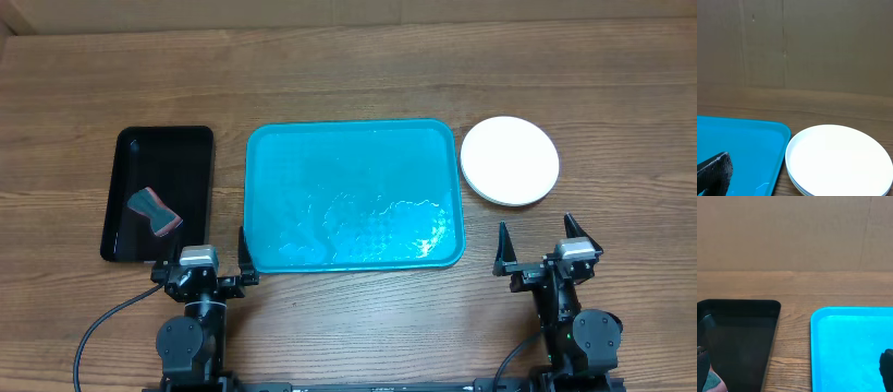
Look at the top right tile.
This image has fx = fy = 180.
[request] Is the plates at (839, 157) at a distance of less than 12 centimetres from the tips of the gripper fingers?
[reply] nope
